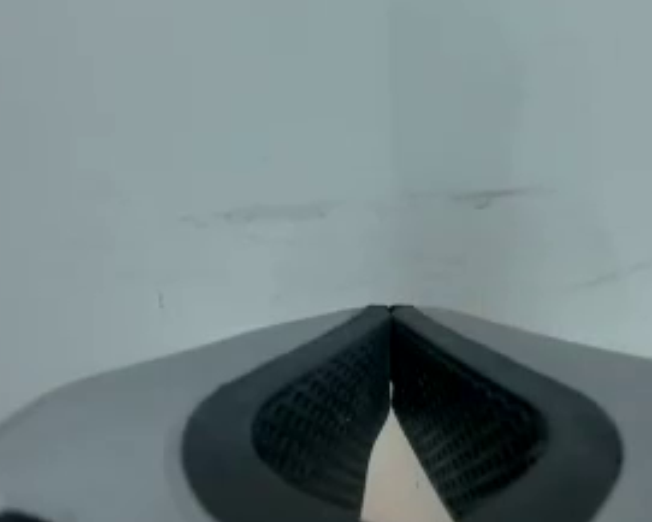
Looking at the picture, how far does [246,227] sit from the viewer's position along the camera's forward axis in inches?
19.19

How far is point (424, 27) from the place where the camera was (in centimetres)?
41.5

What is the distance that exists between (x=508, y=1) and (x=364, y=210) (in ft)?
1.272

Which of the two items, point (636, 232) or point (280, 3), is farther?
point (636, 232)

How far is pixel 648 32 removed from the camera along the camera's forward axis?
39.0cm

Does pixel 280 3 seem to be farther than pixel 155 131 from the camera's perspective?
No

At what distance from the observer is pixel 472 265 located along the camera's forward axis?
19.10 inches

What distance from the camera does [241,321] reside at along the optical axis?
51.5 cm

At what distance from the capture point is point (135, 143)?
1.547 feet

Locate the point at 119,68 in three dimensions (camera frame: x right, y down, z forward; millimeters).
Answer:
(-312, -253, 449)

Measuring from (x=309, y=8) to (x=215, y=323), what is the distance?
455 millimetres

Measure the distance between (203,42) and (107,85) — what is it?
160 millimetres

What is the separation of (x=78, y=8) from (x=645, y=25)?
0.973 metres

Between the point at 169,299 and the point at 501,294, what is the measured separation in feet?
1.502

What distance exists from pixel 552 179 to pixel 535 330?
8.90 inches

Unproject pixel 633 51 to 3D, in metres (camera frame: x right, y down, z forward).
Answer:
(0.517, -0.313, 0.401)

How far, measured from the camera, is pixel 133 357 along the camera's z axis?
0.540m

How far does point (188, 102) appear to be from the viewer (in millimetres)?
455

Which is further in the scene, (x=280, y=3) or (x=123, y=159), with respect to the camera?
(x=123, y=159)

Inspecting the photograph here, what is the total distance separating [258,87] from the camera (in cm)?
44.6

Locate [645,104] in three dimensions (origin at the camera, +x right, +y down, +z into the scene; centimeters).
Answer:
(53.1, -22.0, 42.2)
